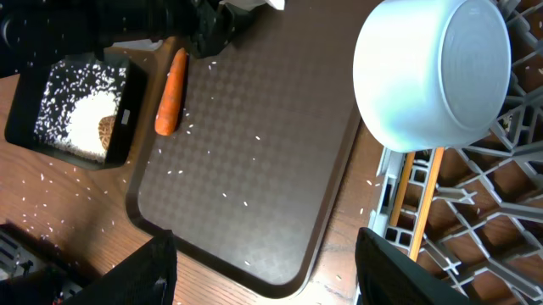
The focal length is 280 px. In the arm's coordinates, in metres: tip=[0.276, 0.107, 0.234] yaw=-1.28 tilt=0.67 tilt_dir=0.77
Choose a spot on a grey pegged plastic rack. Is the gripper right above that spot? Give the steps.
Grey pegged plastic rack: pixel (509, 195)
Where the gripper would land: (341, 212)
Error right in the picture ≈ 0.161 m
Error up in the picture ≈ 0.021 m
Picture right, in the arm's axes = (cos(yaw), sin(yaw)) = (cos(-1.28), sin(-1.28)) = (0.287, -0.958)
Picture up, in the arm's axes = (-sin(yaw), cos(yaw)) = (0.958, 0.287)
Move = error right · picture right + error up · picture up = 0.161 · (0.287, -0.958) + 0.021 · (0.958, 0.287) = (0.066, -0.148) m
Goal = tip + move = (0.276, 0.107) + (0.066, -0.148) = (0.342, -0.041) m
Length of the move = √(0.066² + (-0.148)²) = 0.162 m
Lined up (within 0.02 m)? 0.162 ≥ 0.02, so no
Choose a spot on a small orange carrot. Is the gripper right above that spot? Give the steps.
Small orange carrot: pixel (170, 91)
Where the gripper would land: (341, 212)
Error right in the picture ≈ -0.234 m
Error up in the picture ≈ 0.168 m
Picture right, in the arm's axes = (cos(yaw), sin(yaw)) = (cos(-1.28), sin(-1.28)) = (0.287, -0.958)
Picture up, in the arm's axes = (-sin(yaw), cos(yaw)) = (0.958, 0.287)
Move = error right · picture right + error up · picture up = -0.234 · (0.287, -0.958) + 0.168 · (0.958, 0.287) = (0.094, 0.272) m
Goal = tip + move = (0.276, 0.107) + (0.094, 0.272) = (0.370, 0.379) m
Length of the move = √(0.094² + 0.272²) = 0.288 m
Lined up (within 0.02 m)? 0.288 ≥ 0.02, so no
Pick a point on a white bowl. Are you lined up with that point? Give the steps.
White bowl: pixel (437, 72)
Where the gripper would land: (341, 212)
Error right in the picture ≈ 0.074 m
Error up in the picture ≈ 0.091 m
Picture right, in the arm's axes = (cos(yaw), sin(yaw)) = (cos(-1.28), sin(-1.28)) = (0.287, -0.958)
Picture up, in the arm's axes = (-sin(yaw), cos(yaw)) = (0.958, 0.287)
Move = error right · picture right + error up · picture up = 0.074 · (0.287, -0.958) + 0.091 · (0.958, 0.287) = (0.108, -0.045) m
Goal = tip + move = (0.276, 0.107) + (0.108, -0.045) = (0.384, 0.062) m
Length of the move = √(0.108² + (-0.045)²) = 0.117 m
Lined up (within 0.02 m)? 0.117 ≥ 0.02, so no
